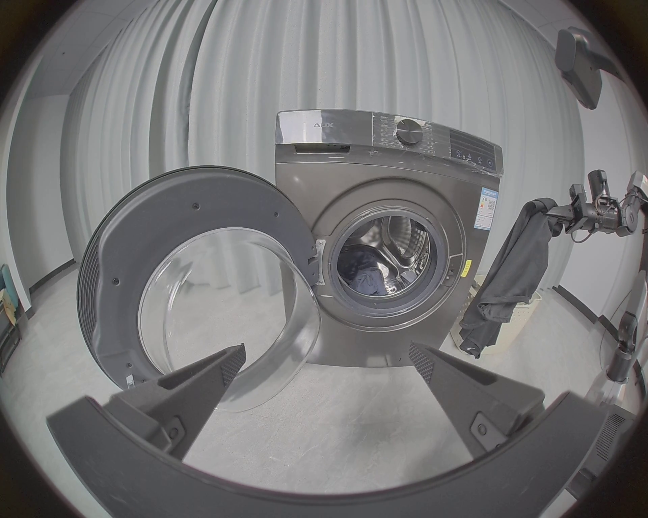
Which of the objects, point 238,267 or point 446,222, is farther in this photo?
point 238,267

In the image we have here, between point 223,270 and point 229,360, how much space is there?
1.09 meters

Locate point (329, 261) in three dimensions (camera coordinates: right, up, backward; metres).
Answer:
(0.014, -0.010, -0.456)

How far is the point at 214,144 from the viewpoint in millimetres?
743

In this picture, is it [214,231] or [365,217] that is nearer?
[214,231]

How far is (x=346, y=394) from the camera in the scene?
1.753 ft

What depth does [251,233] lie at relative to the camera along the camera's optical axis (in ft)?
0.84

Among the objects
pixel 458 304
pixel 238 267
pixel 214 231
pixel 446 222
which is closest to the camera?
pixel 214 231

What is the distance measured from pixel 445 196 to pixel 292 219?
14.43 inches

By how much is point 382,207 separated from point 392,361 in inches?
23.19

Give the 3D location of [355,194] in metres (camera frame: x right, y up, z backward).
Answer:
(0.074, 0.148, -0.392)

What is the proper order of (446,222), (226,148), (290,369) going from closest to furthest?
1. (290,369)
2. (446,222)
3. (226,148)

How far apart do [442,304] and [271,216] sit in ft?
1.82

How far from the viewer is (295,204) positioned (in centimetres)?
40.3

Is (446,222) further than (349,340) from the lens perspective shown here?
No

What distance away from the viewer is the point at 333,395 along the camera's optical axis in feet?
1.74

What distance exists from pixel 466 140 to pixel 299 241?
1.550ft

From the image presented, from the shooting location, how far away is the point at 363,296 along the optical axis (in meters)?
0.58

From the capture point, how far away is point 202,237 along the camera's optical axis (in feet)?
0.64

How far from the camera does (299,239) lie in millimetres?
347

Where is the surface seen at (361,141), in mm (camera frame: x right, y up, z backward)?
(81, 246, -324)

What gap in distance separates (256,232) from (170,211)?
0.13m

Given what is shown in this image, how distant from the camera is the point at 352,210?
1.337 feet
